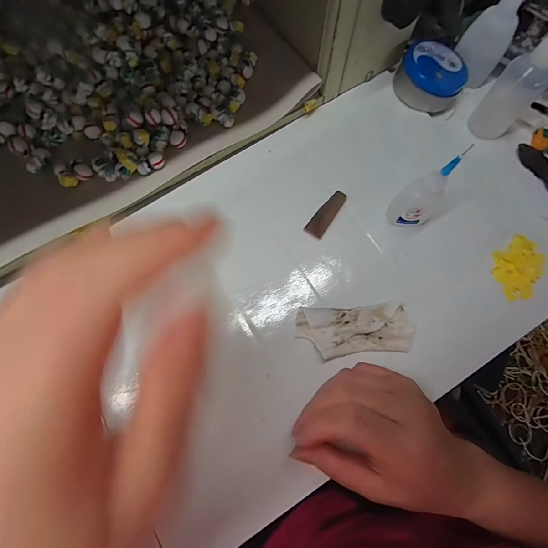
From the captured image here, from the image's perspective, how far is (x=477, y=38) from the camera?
310 millimetres

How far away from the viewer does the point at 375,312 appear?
260 millimetres

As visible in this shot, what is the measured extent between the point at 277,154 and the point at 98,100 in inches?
6.62

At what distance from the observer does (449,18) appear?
0.326m

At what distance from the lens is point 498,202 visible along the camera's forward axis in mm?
305

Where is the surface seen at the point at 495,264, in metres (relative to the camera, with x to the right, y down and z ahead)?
(0.193, -0.008, 0.279)

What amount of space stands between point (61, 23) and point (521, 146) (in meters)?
0.453

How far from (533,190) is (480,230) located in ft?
0.254

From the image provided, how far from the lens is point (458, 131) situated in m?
0.326

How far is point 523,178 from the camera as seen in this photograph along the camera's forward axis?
1.024ft

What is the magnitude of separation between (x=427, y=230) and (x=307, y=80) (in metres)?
0.178

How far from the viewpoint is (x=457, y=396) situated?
45.6 centimetres

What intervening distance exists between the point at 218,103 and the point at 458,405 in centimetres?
49.2

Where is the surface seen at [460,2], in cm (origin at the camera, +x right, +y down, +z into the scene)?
(18.6, -27.2, 32.3)

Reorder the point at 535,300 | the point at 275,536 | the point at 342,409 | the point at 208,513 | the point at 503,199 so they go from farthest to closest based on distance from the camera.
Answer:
the point at 275,536
the point at 503,199
the point at 535,300
the point at 208,513
the point at 342,409

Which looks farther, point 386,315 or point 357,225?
point 357,225

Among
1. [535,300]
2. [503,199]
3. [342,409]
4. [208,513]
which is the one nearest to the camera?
[342,409]

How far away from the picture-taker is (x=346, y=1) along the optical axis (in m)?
0.240

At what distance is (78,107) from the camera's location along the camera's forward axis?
29.2 cm

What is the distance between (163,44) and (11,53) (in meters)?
0.131

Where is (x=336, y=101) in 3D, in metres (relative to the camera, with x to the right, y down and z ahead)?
(0.064, -0.177, 0.331)

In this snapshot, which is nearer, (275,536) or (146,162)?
(146,162)

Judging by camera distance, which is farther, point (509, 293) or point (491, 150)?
point (491, 150)
